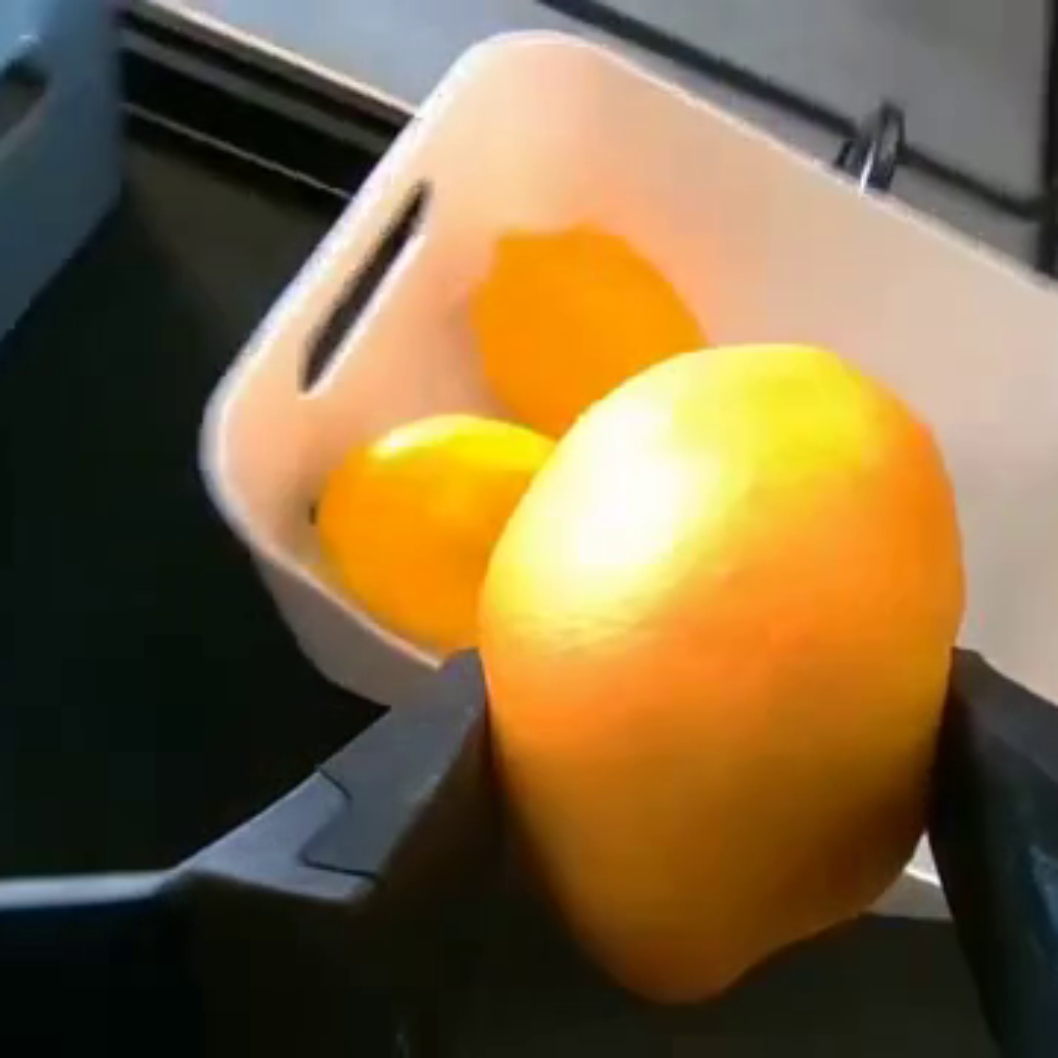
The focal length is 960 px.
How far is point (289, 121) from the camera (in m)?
0.26
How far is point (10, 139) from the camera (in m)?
0.19
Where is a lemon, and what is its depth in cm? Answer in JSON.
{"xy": [583, 318], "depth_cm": 22.7}
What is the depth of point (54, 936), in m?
0.03
